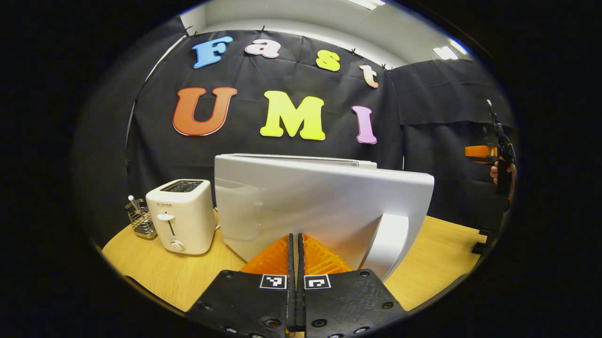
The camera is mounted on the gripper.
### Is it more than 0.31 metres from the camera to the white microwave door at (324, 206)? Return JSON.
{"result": false}

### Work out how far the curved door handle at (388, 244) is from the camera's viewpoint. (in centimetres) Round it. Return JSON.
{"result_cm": 9}

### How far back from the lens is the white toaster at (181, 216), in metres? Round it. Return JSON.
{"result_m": 0.20}

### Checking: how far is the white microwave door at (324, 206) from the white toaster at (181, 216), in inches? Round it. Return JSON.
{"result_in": 10}

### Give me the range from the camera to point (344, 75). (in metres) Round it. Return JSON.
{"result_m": 0.82}

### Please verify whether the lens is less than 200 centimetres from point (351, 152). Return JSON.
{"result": true}

